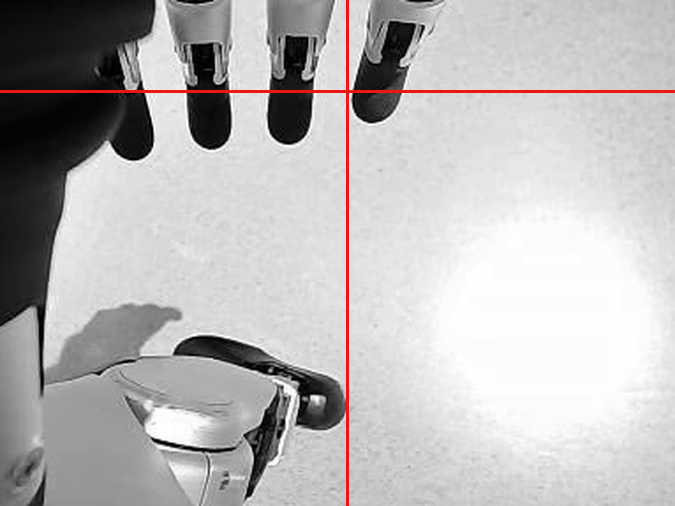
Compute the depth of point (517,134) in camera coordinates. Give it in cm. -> Roughly 69.6 cm from the viewpoint.
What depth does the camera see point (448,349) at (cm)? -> Looks like 64.3 cm.
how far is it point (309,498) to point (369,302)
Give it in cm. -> Just about 23.4 cm.
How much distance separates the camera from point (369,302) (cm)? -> Its depth is about 65.8 cm.
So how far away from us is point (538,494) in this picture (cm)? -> Close to 61.0 cm.
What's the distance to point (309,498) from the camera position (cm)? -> Somewhere near 62.1 cm.
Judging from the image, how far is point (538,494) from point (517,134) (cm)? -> Straight line: 40.6 cm.
